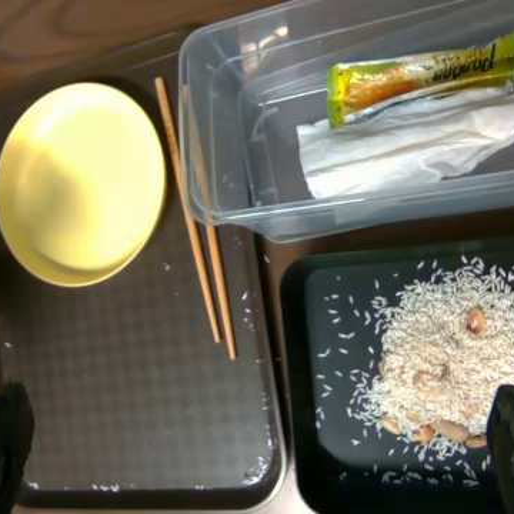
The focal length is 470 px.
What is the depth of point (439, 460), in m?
0.335
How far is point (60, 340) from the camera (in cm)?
44.1
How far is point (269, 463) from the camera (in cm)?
37.2
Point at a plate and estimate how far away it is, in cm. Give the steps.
Pixel: (82, 173)
Opposite edges: (79, 83), (79, 286)
Size in pixels = 286 − 83 = 203 px
True size ≈ 18.6 cm
Depth = focal length × true size / size in pixels = 470 × 18.6 / 203 = 43.1 cm
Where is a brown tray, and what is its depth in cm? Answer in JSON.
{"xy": [159, 414], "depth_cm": 40.6}
